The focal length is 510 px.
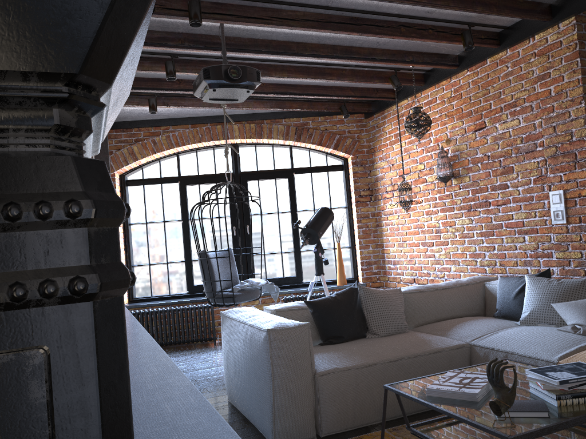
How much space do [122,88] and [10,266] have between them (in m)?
0.13

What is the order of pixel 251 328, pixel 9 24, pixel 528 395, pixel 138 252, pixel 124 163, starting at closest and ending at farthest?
pixel 9 24
pixel 528 395
pixel 251 328
pixel 124 163
pixel 138 252

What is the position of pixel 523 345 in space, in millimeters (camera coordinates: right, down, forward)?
(1360, 724, 2989)

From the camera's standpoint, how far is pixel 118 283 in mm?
230

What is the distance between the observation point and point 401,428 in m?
2.86

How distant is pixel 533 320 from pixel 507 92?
6.52ft

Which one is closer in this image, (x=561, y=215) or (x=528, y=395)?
(x=528, y=395)

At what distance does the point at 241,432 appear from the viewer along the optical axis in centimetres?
302

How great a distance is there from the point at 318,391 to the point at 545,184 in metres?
2.52

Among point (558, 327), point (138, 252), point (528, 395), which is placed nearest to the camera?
point (528, 395)

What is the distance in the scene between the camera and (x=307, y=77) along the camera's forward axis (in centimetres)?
472

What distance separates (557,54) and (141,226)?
41.3 meters

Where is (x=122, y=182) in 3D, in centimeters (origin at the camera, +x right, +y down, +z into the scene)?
(-212, -51, 631)

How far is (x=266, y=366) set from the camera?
9.15 feet

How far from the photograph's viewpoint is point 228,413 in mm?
3396

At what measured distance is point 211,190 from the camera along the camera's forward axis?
4688 millimetres

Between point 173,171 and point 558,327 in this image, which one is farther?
point 173,171

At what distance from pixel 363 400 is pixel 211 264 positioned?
2.20 metres

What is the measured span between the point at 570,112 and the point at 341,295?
218 cm

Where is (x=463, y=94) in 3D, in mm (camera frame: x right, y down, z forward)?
(1607, -1211, 4790)

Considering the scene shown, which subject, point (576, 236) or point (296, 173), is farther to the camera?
point (296, 173)

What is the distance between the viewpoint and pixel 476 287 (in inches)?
166

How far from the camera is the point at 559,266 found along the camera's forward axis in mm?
3939
